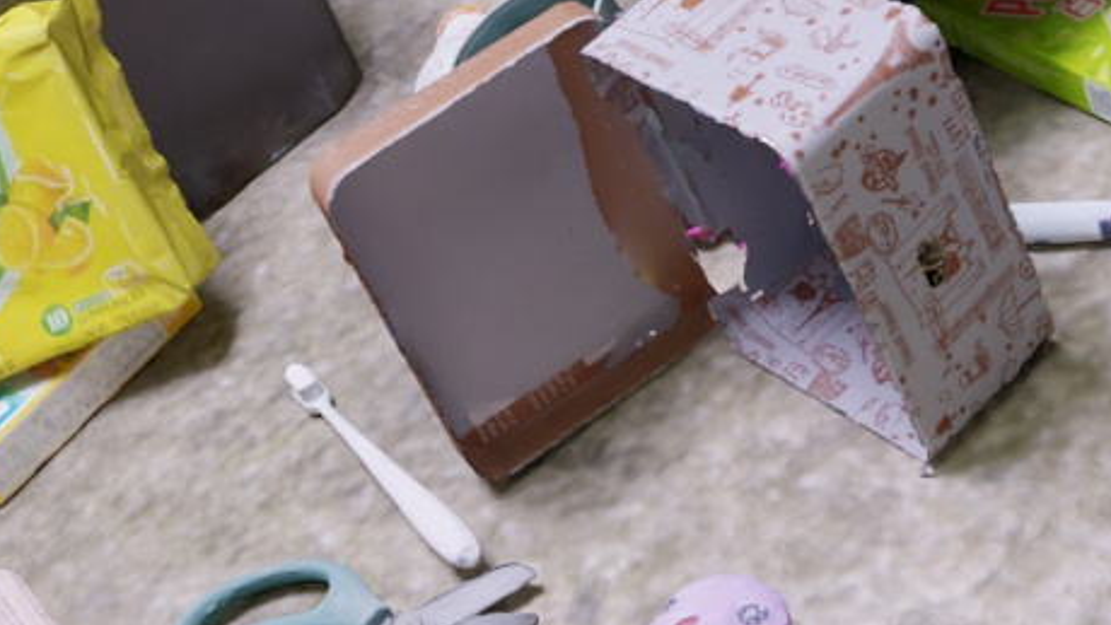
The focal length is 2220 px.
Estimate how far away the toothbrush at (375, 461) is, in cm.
94.0
